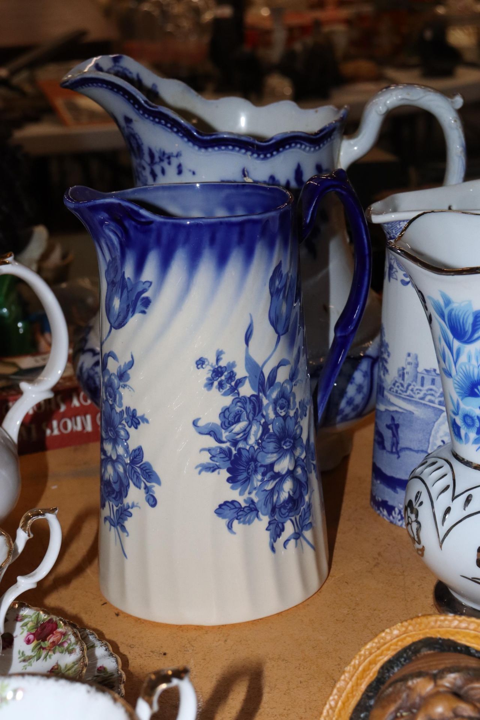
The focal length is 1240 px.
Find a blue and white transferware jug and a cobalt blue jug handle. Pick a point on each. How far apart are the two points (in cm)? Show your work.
Blue and white transferware jug: pixel (212, 397), depth ≈ 60.9 cm
Cobalt blue jug handle: pixel (359, 271), depth ≈ 65.9 cm
Gap across the image ≈ 10.1 cm
Depth gap = 65.9 - 60.9 = 5.0 cm
Distance = √(gap across the image² + depth gap²) = √(10.1² + 5.0²) = 11.3 cm
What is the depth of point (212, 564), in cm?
63.1
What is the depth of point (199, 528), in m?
0.62
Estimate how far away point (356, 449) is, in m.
0.83
